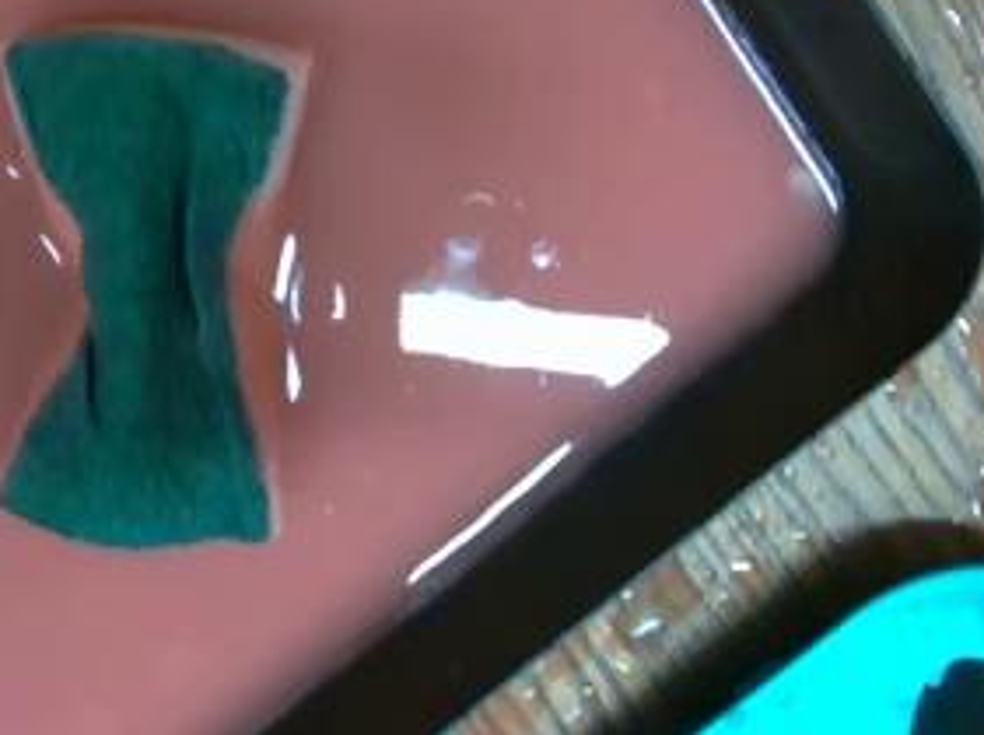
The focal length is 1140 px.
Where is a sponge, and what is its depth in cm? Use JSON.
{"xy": [148, 110], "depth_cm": 18.6}
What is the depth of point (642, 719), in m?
0.255
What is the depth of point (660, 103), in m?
0.223
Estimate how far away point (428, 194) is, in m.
0.221
